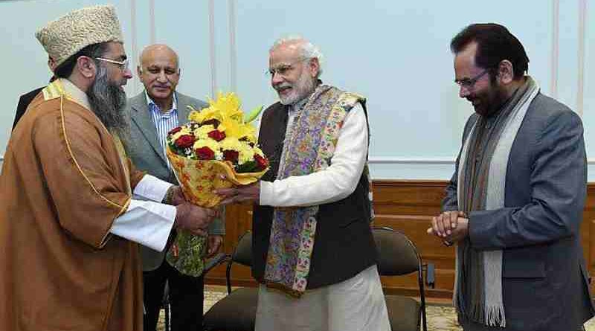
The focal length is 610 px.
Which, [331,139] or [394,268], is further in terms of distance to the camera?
[394,268]

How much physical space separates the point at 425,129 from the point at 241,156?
9.60 feet

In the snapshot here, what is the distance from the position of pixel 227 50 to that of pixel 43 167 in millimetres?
3179

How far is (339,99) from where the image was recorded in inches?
98.3

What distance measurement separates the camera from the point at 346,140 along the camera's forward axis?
7.99 ft

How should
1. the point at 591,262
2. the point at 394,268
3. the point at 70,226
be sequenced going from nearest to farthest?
the point at 70,226, the point at 394,268, the point at 591,262

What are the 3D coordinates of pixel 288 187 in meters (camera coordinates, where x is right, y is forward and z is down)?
(-0.03, 2.34, 0.08)

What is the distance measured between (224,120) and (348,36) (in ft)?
9.27

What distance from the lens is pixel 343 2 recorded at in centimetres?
485

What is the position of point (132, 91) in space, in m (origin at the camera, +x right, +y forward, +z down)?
(-1.43, 5.36, -0.65)

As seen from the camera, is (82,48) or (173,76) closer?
(82,48)

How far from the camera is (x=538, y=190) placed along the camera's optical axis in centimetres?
199

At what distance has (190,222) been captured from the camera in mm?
2410

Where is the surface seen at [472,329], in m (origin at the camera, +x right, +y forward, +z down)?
(0.64, 2.25, 0.60)

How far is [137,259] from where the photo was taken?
246 centimetres

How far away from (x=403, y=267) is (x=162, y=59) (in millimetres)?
1743

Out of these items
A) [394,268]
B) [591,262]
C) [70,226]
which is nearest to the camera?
[70,226]

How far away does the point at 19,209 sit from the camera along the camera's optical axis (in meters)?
2.18

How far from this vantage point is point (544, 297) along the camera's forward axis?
6.63ft

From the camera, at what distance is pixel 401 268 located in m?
3.37

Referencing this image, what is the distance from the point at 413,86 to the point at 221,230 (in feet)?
7.55

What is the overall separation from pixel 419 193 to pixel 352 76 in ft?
3.51

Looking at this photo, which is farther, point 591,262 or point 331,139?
point 591,262
